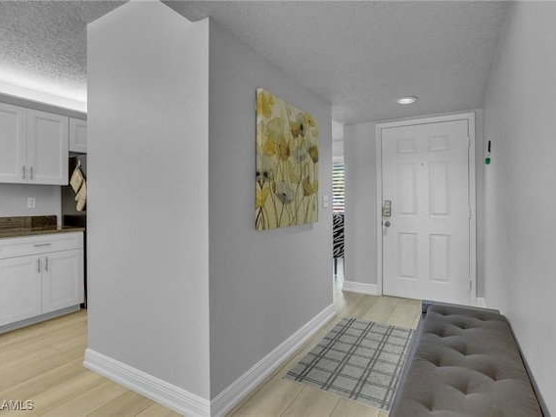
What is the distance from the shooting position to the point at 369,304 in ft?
12.2

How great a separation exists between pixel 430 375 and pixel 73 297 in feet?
11.5

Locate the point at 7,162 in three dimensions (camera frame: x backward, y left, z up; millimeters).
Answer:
(-3160, 2564, 432)

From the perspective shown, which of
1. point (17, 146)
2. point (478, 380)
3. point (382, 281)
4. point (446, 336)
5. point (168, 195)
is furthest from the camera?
point (382, 281)

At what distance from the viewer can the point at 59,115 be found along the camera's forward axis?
350 cm

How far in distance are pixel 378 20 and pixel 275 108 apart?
0.83 meters

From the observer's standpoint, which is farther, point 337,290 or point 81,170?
point 337,290

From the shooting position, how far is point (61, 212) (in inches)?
153

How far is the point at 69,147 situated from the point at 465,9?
3.76m

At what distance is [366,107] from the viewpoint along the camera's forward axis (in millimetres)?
3444

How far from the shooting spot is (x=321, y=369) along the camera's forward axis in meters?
2.31

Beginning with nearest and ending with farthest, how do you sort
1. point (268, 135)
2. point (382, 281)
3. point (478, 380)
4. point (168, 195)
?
point (478, 380)
point (168, 195)
point (268, 135)
point (382, 281)

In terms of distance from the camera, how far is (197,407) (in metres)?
1.79

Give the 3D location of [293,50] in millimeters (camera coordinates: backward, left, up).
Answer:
(-2158, -99, 1026)

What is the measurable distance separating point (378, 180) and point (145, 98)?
2.89 meters

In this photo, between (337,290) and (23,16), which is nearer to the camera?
(23,16)

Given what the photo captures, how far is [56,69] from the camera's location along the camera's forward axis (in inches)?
114

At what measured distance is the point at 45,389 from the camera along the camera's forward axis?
2.06 m

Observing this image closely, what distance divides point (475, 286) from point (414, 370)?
2.80m

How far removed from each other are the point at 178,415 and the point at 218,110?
5.49 feet

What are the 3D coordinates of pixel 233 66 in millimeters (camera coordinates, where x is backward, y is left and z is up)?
(-1939, 259, 830)

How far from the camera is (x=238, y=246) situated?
6.52 ft

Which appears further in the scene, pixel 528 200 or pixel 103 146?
pixel 103 146
